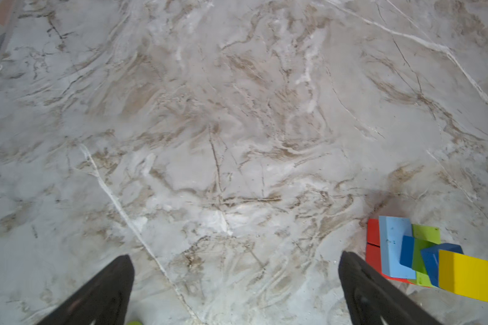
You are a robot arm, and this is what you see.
| finger alignment to the yellow cube seen at (463, 272) | 19 centimetres to the right and 8 centimetres down. |
| the light blue block seen at (395, 227) distance along gripper axis | 11 centimetres. |
| the light blue block seen at (395, 227) side-to-side offset | 18 centimetres to the right. |
